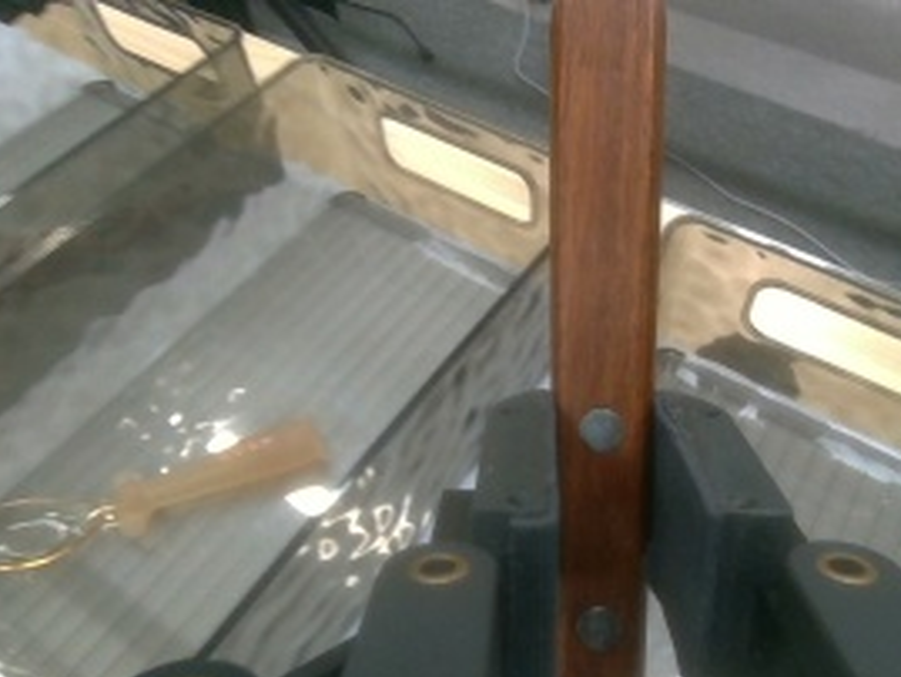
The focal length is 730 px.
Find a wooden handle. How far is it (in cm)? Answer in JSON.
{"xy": [286, 450], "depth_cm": 28.2}
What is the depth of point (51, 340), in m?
0.278
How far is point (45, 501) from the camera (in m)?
0.283
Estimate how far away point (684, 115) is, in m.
1.585
